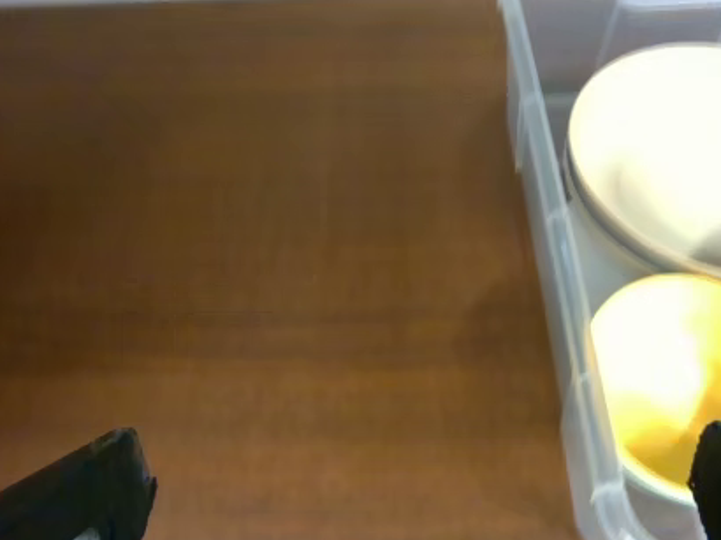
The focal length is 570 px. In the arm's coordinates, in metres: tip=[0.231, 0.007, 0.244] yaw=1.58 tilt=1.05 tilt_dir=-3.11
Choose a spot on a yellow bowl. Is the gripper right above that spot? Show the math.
Yellow bowl: at (704, 361)
Spot straight below the gripper: below the image
Error right in the image ≈ 0.160 m
Error up in the image ≈ 0.113 m
Image right, in the arm's axes = (cos(yaw), sin(yaw)) = (cos(1.58), sin(1.58)) = (-0.009, 1.000)
Image up, in the arm's axes = (-sin(yaw), cos(yaw)) = (-1.000, -0.009)
Move = error right × image right + error up × image up = 0.160 × (-0.009, 1.000) + 0.113 × (-1.000, -0.009) = (-0.114, 0.159) m
New position = tip + move = (0.231, 0.007) + (-0.114, 0.159) = (0.117, 0.166) m
Length of the move = √((-0.114)² + 0.159²) = 0.196 m
Lined up (within 0.02 m)? 0.196 ≥ 0.02, so no
